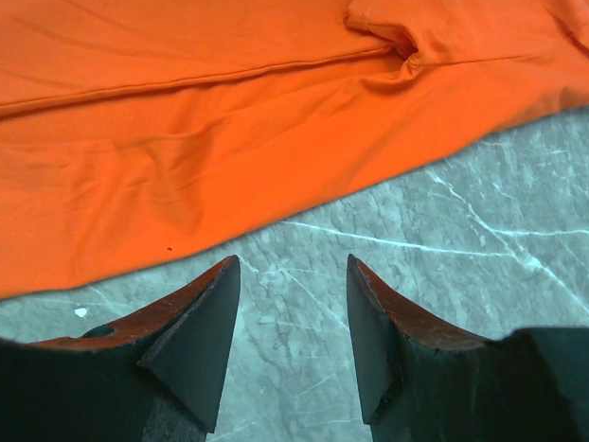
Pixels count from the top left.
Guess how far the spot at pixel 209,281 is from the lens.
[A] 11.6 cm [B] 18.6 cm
A
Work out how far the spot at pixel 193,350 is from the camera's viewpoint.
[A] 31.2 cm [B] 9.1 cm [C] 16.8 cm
B
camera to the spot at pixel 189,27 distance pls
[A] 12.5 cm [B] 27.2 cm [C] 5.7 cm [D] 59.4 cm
B
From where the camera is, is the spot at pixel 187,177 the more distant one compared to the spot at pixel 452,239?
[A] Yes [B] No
B
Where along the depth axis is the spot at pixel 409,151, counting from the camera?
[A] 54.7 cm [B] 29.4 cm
B
